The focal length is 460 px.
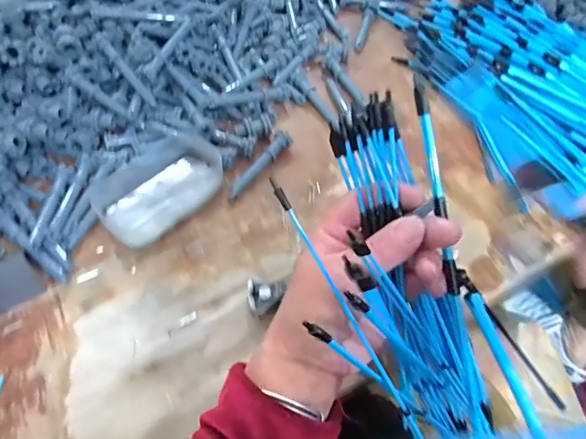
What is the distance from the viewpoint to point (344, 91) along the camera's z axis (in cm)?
53.8

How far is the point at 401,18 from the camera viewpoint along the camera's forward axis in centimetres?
62.7

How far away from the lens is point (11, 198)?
0.410 m

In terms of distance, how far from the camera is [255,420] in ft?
0.780

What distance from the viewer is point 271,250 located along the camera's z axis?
413mm

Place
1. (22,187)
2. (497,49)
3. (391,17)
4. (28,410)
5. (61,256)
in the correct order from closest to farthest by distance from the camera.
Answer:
(28,410) < (61,256) < (22,187) < (497,49) < (391,17)

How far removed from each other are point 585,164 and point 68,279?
502mm

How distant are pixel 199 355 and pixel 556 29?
556 millimetres

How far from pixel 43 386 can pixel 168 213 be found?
0.559 feet

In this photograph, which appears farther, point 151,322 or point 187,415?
point 151,322

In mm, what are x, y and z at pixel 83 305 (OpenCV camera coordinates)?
(-174, 72, 373)

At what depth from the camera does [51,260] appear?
38.6cm

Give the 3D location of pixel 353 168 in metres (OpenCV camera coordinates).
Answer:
(0.035, -0.030, 0.268)

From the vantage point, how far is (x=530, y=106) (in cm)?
50.4

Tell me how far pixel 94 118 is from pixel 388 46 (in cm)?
37.9

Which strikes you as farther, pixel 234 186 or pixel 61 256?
pixel 234 186

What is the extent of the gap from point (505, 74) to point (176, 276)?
1.414 ft

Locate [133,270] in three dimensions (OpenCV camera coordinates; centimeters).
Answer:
(-13.9, 4.4, 39.4)

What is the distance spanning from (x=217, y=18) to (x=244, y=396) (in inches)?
18.36

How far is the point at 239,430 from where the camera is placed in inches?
9.32

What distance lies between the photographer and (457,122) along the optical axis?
0.525 m

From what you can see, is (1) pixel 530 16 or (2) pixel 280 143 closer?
(2) pixel 280 143

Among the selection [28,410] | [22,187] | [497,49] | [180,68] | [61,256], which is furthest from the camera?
[497,49]
